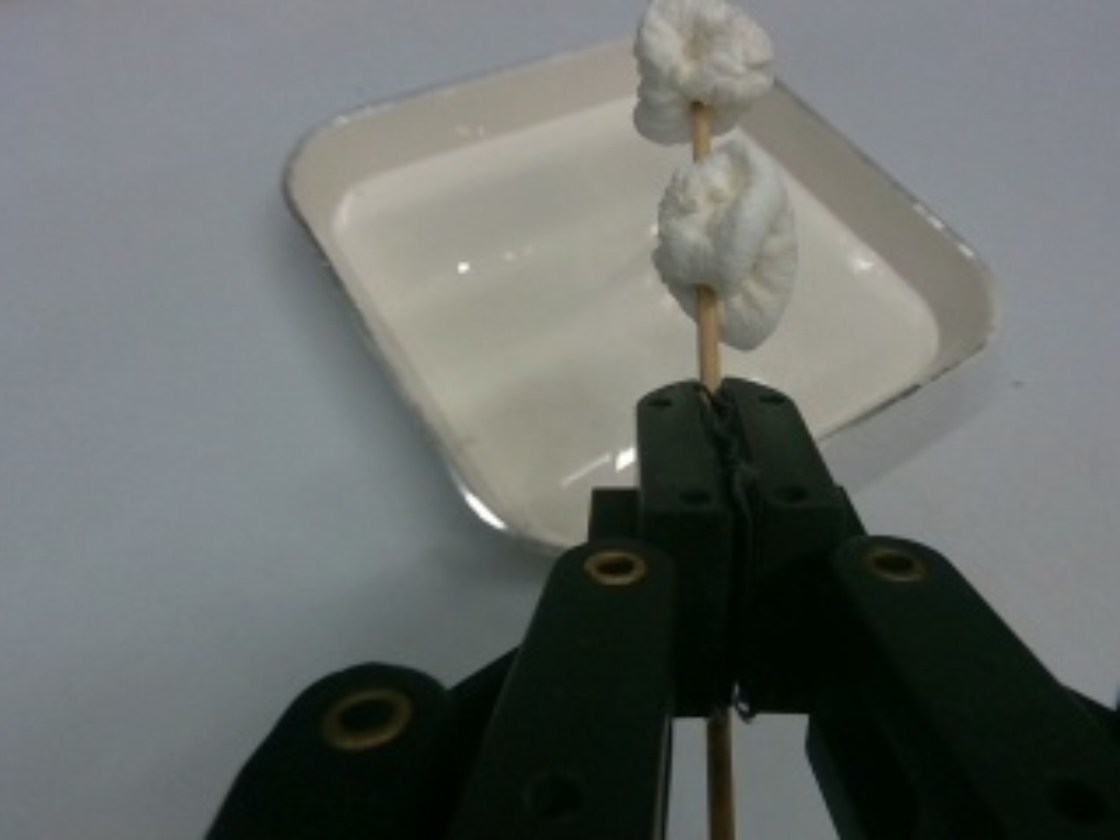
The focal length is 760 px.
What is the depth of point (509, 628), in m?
0.156
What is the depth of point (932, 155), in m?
0.261
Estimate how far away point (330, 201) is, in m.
0.208
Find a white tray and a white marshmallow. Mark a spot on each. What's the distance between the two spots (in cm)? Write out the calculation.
White tray: pixel (474, 190), depth ≈ 22.3 cm
White marshmallow: pixel (701, 47), depth ≈ 10.0 cm
Offset in the image plane ≈ 5.9 cm
Depth offset = 22.3 − 10.0 = 12.3 cm
Distance = √(offset in the image plane² + depth offset²) = √(5.9² + 12.3²) = 13.6 cm
